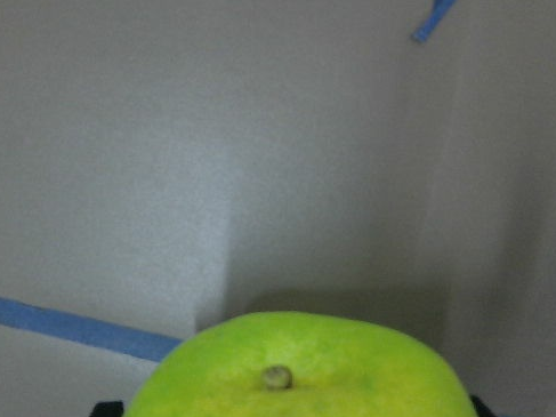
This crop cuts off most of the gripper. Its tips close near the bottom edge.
- claw alignment to the green apple: Left 0.5 cm, up 2.4 cm.
